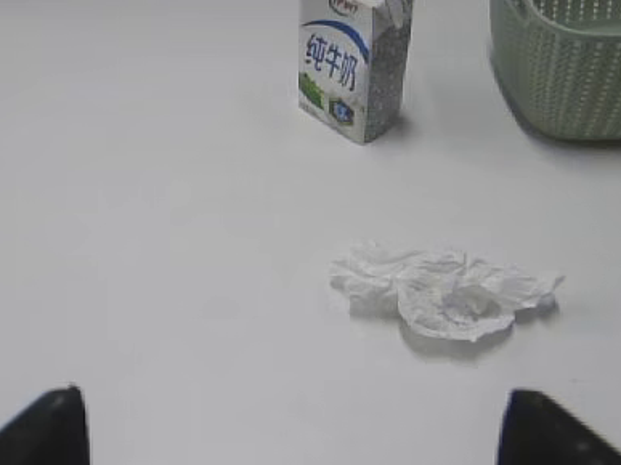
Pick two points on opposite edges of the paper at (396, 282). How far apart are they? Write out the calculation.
Actual size ~ 10.4 cm
Endpoints: (331, 267), (515, 311)
Size in pixels = sqrt((515 - 331)**2 + (311 - 267)**2) = 189 px
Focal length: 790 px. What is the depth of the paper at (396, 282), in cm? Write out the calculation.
Distance = focal length * actual size / size in pixels = 790 * 10.4 / 189 = 43.5 cm
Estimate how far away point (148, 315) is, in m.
0.440
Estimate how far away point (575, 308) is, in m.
0.436
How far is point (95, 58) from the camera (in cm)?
61.1
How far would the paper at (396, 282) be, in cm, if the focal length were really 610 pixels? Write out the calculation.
Distance = focal length * actual size / size in pixels = 610 * 10.4 / 189 = 33.6 cm
